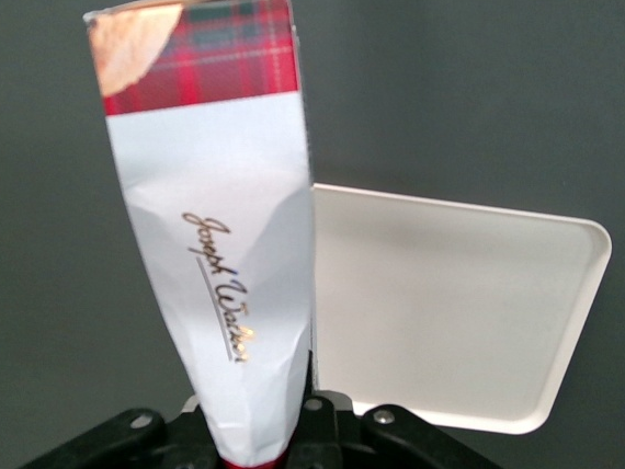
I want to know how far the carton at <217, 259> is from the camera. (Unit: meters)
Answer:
0.083m
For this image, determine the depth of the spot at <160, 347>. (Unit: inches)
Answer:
19.7in
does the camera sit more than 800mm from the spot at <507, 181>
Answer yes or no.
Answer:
No
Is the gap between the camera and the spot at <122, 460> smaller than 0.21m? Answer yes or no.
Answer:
Yes
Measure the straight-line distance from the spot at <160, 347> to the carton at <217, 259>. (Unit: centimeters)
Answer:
46.8cm
